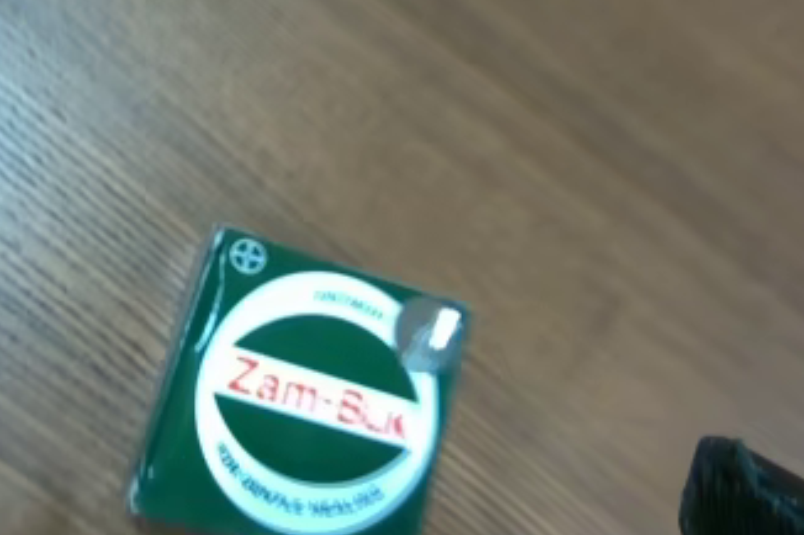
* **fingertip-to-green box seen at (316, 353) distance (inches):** 3.0
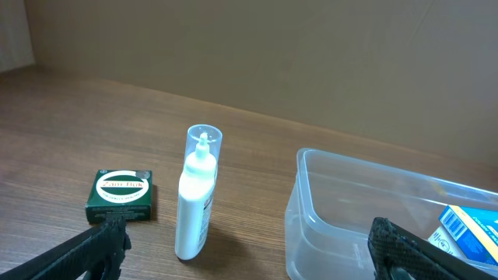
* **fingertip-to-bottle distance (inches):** 4.9
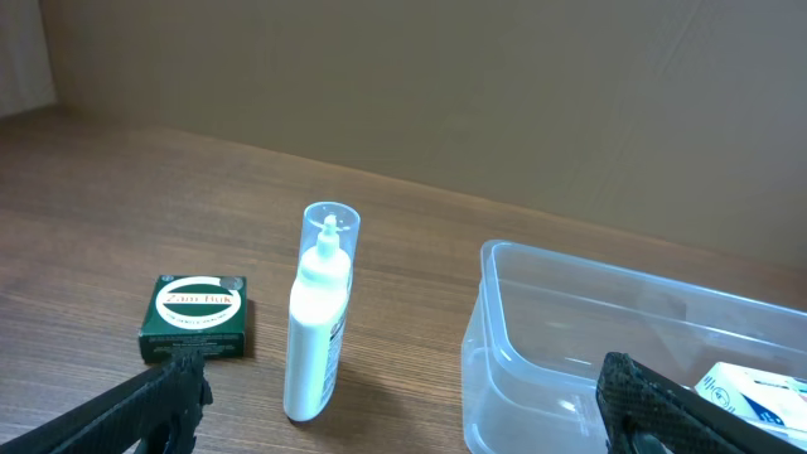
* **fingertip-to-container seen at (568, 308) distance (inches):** 10.7
